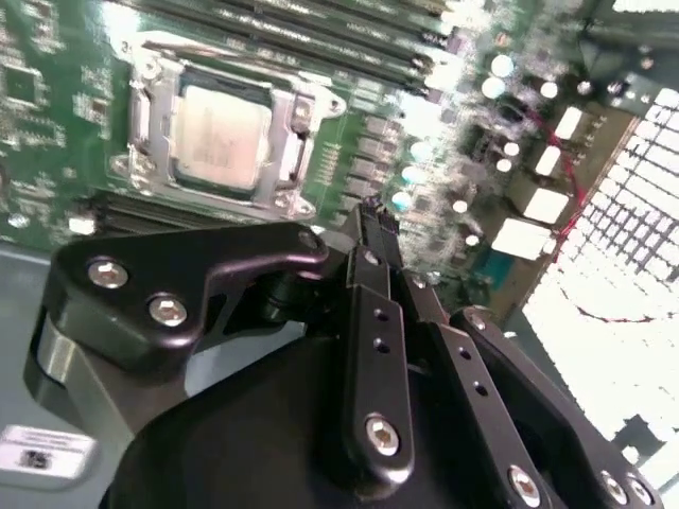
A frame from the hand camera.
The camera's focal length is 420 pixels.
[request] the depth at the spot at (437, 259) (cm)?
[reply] 23.9 cm
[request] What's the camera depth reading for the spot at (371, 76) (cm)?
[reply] 18.7 cm
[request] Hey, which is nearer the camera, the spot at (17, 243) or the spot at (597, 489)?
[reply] the spot at (597, 489)
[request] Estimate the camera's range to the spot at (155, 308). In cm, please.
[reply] 7.1 cm
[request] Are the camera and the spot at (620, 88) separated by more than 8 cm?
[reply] yes
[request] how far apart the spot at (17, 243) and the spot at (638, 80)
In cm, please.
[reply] 31.1 cm
